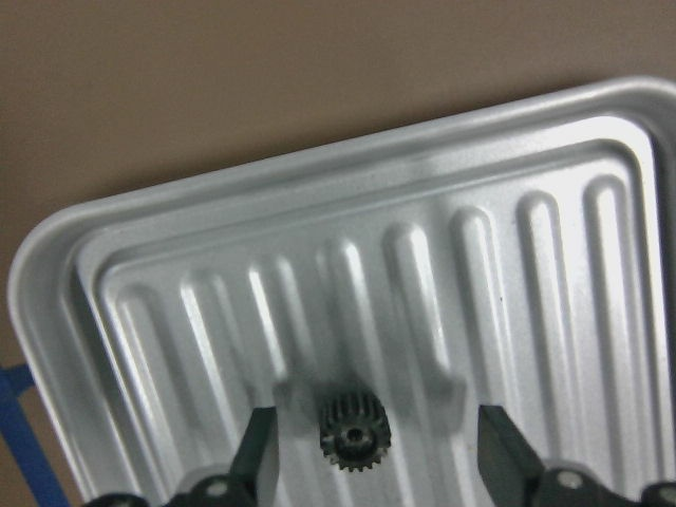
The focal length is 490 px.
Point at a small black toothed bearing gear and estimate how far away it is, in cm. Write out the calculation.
Pixel: (355, 435)
Opposite edges: (355, 392), (355, 468)
Size in the image = 468 - 392 = 76 px
Real size: about 2.2 cm
Distance = focal length * real size / size in the image = 490 * 2.2 / 76 = 14.2 cm
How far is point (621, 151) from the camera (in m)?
0.14
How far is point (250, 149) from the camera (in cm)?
13.9
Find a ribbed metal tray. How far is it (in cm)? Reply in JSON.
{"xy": [451, 264], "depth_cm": 14.6}
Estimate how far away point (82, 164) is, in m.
0.14
